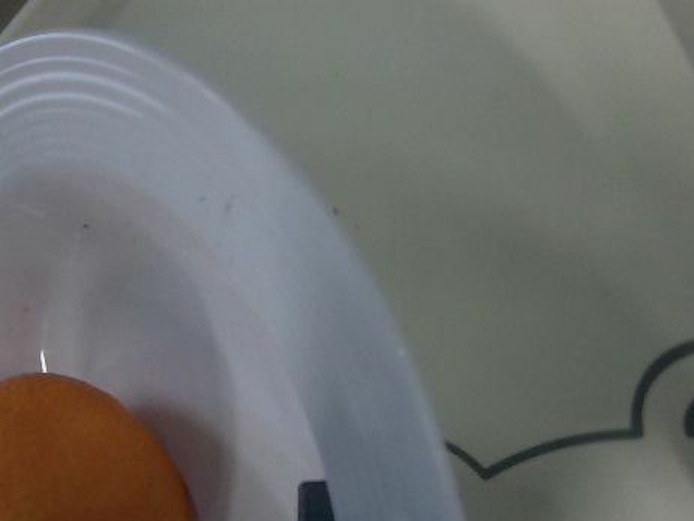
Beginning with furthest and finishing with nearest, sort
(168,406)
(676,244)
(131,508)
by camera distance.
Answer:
(168,406), (131,508), (676,244)

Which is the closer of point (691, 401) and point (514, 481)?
point (691, 401)

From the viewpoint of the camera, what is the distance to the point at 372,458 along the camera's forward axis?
117mm

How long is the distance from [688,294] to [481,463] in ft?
0.194

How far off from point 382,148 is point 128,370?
92 mm

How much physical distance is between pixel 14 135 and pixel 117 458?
79mm

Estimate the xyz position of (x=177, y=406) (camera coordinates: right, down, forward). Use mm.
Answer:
(-45, 39, 183)

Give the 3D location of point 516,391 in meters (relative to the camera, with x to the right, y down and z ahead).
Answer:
(0.038, 0.029, 0.158)

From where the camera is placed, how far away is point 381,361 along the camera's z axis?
0.376 feet

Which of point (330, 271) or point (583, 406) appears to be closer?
point (330, 271)

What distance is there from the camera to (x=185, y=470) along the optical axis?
0.612 feet

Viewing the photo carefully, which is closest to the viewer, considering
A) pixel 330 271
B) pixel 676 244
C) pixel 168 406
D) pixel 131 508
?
pixel 330 271

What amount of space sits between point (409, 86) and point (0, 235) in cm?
11.1

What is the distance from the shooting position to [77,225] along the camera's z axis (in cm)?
16.9

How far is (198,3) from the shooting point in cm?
18.7

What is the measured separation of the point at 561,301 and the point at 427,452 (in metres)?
0.054

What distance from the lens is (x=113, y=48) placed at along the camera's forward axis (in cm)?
13.1

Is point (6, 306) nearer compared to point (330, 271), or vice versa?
point (330, 271)

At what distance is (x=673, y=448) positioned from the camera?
144 mm

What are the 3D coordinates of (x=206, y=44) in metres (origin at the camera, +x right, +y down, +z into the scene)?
(-0.038, -0.058, 0.187)

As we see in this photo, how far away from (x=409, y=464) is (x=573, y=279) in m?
0.058

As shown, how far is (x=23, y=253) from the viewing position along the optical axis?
0.181 m

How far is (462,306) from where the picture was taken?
0.161 metres
